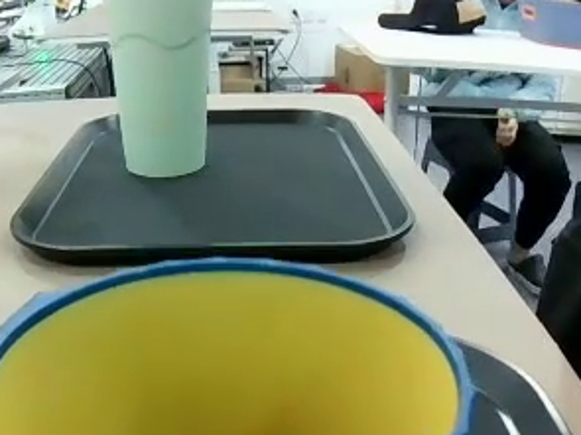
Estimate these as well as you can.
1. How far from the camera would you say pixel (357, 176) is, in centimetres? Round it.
57cm
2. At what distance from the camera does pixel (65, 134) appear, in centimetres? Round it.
70cm
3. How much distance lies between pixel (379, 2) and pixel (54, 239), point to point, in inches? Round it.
190in
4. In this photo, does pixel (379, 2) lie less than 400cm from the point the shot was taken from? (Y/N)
N
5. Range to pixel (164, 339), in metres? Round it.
0.13m
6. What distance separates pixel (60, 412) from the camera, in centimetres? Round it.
12cm
